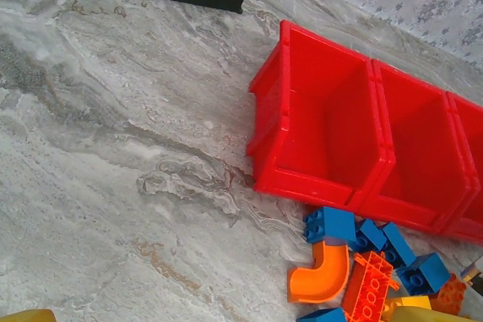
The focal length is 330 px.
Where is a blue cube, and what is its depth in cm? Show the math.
Position in the image: (427, 274)
Edges: (405, 287), (444, 265)
Span in the image = √((444 − 405)² + (287 − 265)²) = 45 px
Real span ≈ 4.8 cm
Depth = focal length × real span / span in the image = 330 × 4.8 / 45 = 35.2 cm
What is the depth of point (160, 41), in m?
0.38
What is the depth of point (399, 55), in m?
0.56
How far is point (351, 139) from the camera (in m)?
0.37
